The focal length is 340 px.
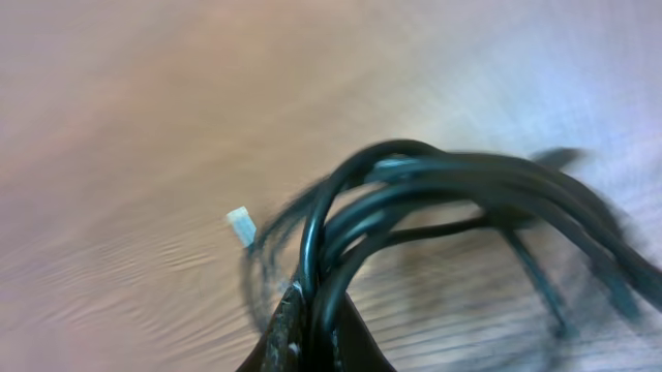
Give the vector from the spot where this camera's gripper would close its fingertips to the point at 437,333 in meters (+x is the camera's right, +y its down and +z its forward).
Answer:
(0.072, 0.064, 0.126)

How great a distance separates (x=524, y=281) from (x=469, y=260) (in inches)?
1.28

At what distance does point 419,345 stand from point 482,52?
199mm

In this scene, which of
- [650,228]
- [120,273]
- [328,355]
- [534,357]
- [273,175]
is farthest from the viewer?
[120,273]

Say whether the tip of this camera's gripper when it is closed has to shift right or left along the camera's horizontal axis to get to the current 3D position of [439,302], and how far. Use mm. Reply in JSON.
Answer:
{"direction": "right", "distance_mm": 74}

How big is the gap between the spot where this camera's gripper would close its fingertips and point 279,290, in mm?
197

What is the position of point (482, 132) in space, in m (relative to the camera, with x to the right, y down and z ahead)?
(0.099, -0.033, 0.214)

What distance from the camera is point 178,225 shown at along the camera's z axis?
0.341m

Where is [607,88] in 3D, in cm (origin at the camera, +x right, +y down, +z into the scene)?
(15.6, -5.4, 18.6)

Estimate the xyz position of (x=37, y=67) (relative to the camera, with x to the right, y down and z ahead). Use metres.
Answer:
(-0.405, -0.163, 0.464)

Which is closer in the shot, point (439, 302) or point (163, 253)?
point (439, 302)

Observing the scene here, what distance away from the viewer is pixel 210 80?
13.02 inches

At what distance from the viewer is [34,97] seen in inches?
18.95

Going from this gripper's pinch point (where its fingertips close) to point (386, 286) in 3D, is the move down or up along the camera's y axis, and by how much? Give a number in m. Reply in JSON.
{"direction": "down", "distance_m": 0.038}

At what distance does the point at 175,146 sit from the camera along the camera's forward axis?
13.76 inches

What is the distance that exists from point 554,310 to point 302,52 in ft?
0.838

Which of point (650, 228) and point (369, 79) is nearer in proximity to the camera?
point (650, 228)

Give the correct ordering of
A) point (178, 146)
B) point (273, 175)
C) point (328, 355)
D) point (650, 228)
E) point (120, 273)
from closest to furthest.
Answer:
1. point (328, 355)
2. point (650, 228)
3. point (273, 175)
4. point (178, 146)
5. point (120, 273)

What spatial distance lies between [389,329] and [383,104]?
16.1cm

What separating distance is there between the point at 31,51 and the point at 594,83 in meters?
0.617

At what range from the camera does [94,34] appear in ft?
1.392

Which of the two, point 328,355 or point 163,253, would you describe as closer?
point 328,355

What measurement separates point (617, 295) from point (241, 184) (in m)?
0.272

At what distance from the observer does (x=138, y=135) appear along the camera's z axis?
1.248 ft

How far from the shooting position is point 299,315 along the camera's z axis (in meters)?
0.076

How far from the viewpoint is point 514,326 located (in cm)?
20.0

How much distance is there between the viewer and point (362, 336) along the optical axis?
0.219 ft
